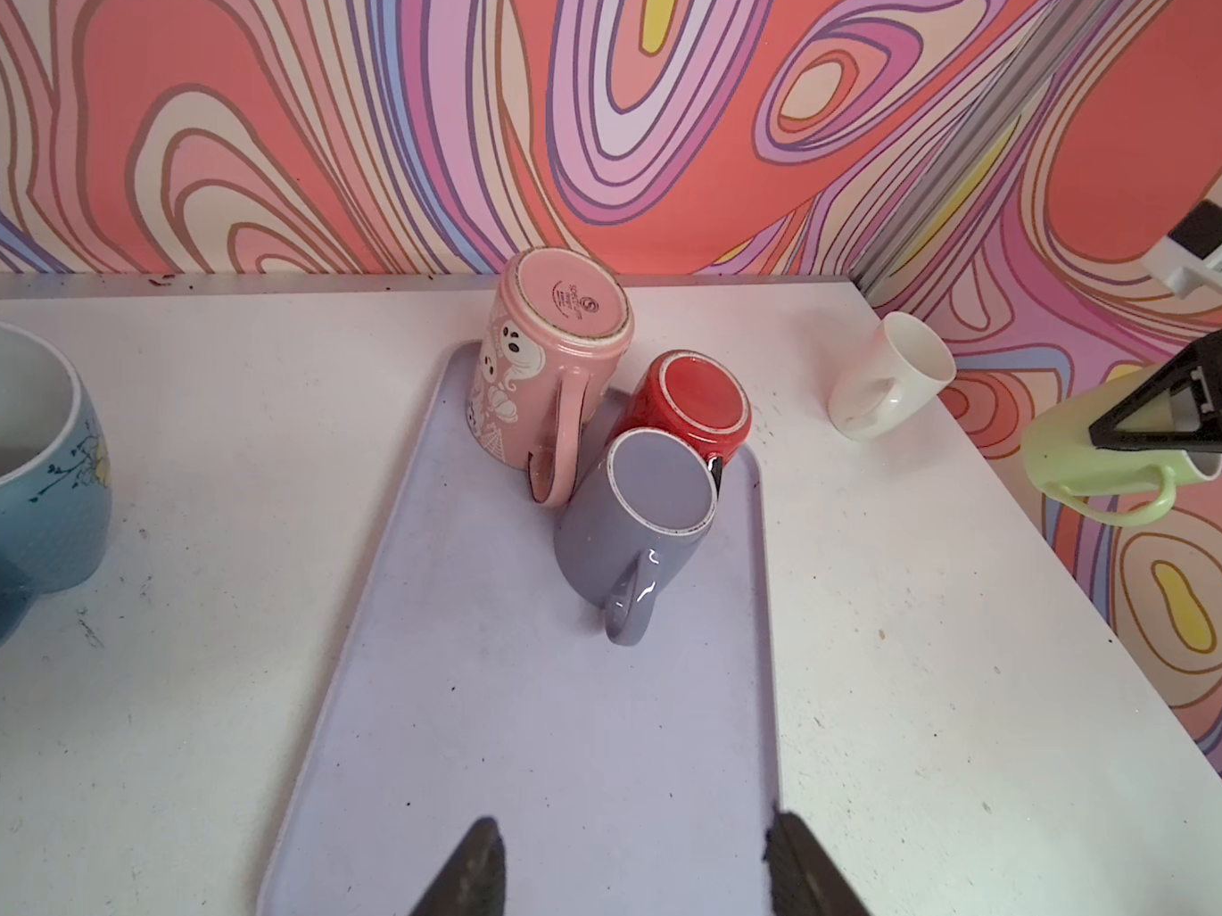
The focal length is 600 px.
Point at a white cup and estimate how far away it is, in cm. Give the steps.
Location: (903, 368)
Edge pixels: (856, 358), (920, 406)
Size in pixels = √((920 - 856)² + (406 - 358)²) = 80 px
Physical size ≈ 7.1 cm
Distance from the camera = focal length × physical size / size in pixels = 600 × 7.1 / 80 = 53.2 cm
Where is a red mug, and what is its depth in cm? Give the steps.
Location: (689, 398)
Edge pixels: (637, 386), (748, 435)
Size in pixels = √((748 - 637)² + (435 - 386)²) = 121 px
Physical size ≈ 8.2 cm
Distance from the camera = focal length × physical size / size in pixels = 600 × 8.2 / 121 = 40.7 cm
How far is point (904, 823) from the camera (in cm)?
41.5
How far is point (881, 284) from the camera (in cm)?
83.5
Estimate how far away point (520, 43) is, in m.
0.416
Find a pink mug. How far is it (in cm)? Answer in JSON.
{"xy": [557, 338], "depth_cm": 34.0}
